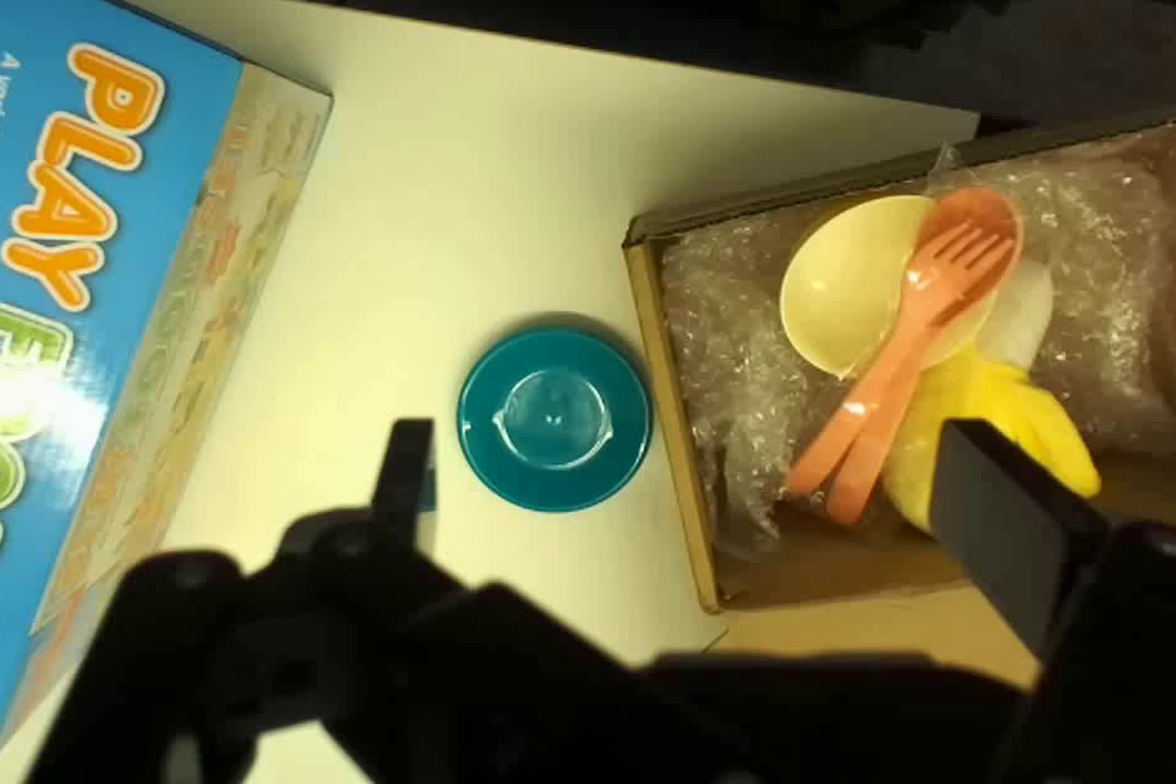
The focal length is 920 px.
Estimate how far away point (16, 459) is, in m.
0.31
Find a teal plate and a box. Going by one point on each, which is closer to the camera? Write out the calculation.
Teal plate: pixel (556, 427), depth ≈ 47.6 cm
Box: pixel (9, 165), depth ≈ 28.7 cm
Depths: 28.7 < 47.6
Closer: box
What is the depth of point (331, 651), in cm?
11.4
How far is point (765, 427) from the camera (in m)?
0.39
